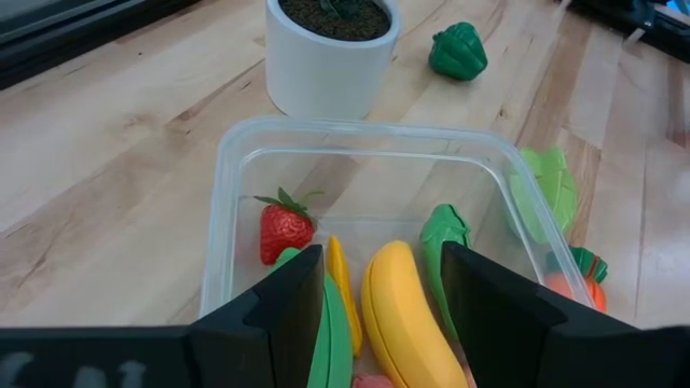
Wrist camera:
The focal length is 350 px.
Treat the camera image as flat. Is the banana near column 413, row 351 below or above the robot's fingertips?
Below.
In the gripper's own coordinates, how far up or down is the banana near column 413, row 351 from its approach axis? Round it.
7 centimeters down.
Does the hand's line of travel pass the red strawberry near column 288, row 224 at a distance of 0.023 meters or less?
No.
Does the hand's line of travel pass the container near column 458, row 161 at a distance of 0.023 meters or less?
No.
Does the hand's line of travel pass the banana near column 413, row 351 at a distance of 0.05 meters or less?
No.
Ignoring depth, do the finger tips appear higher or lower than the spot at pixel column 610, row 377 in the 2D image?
Higher.
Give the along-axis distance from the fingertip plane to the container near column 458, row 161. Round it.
11 centimeters.
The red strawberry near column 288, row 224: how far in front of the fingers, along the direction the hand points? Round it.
7 centimeters.
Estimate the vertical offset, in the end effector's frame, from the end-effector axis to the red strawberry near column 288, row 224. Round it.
2 centimeters down.
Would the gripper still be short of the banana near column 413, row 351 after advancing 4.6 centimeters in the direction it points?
No.
